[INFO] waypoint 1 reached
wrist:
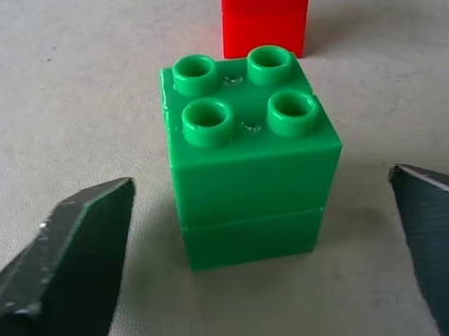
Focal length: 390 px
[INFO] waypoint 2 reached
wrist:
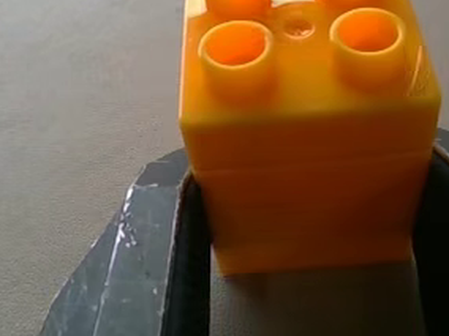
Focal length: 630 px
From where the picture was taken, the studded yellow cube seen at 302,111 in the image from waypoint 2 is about 7.4 centimetres away.
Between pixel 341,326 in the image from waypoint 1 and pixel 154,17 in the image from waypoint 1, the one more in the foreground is pixel 341,326 in the image from waypoint 1.
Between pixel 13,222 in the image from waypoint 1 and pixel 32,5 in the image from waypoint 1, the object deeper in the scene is pixel 32,5 in the image from waypoint 1.
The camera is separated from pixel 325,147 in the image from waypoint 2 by 7.8 centimetres.
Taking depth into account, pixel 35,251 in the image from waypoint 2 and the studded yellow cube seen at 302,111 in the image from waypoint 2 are 6.2 centimetres apart.
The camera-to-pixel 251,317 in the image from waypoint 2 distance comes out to 9.4 centimetres.
